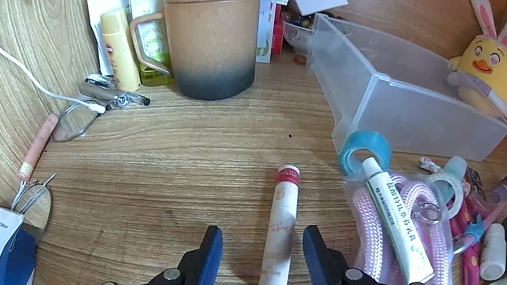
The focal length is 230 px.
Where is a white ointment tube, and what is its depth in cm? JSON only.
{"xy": [395, 217], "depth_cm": 10.6}
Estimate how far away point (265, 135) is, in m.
0.186
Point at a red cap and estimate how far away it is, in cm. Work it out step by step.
Location: (287, 175)
Endpoints: (277, 172), (299, 176)
Size in pixels = sqrt((299 - 277)^2 + (176 - 172)^2) = 22 px
Real size ≈ 1.5 cm
Depth = focal length * real size / size in pixels = 230 * 1.5 / 22 = 15.7 cm
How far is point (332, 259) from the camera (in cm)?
8.4
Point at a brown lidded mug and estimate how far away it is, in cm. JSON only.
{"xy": [211, 38], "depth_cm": 15.3}
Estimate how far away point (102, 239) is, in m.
0.118
